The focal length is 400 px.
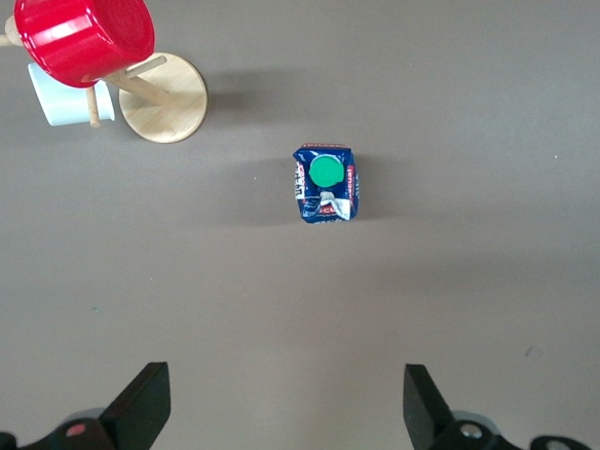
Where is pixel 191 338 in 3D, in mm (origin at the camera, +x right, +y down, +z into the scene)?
(-175, 184, 641)

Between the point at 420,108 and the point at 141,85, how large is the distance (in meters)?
0.377

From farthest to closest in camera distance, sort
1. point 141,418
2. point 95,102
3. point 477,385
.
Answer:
point 477,385 > point 95,102 > point 141,418

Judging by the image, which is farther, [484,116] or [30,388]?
[30,388]

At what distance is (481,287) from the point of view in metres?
0.610

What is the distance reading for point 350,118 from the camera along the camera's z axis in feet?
1.913

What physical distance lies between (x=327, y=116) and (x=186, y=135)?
206 mm

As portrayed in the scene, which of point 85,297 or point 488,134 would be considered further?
point 85,297

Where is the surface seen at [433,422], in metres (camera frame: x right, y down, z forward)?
(0.038, 0.057, 0.112)

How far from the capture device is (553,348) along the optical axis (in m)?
0.618

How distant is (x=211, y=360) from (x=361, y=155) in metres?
0.403

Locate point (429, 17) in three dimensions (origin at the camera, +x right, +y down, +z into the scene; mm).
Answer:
(183, -291, 560)

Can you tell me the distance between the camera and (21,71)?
591mm

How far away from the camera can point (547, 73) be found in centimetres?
56.3

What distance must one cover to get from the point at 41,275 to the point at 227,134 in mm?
374

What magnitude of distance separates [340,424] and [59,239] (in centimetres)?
54.2

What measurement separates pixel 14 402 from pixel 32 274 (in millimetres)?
228

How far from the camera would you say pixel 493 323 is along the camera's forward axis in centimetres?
61.7

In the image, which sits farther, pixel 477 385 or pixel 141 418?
pixel 477 385

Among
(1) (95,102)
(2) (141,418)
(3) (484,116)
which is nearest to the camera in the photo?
(2) (141,418)

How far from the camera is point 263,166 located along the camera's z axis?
23.54 inches

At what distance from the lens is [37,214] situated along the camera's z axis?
622 mm

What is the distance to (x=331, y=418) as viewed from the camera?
65.1 cm
